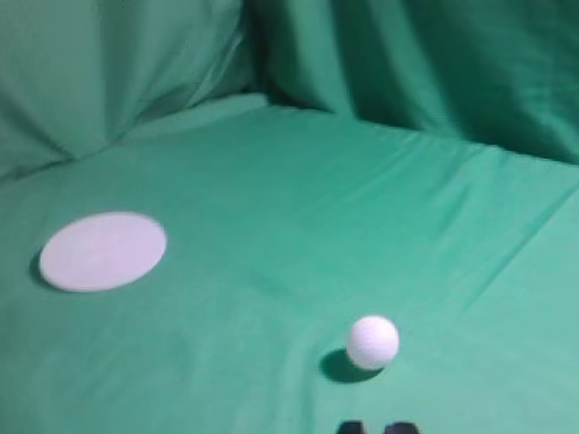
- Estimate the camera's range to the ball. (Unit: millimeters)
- 442 millimeters
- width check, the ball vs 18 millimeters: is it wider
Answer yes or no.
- yes
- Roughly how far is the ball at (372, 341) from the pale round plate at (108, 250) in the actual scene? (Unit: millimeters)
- 335 millimeters
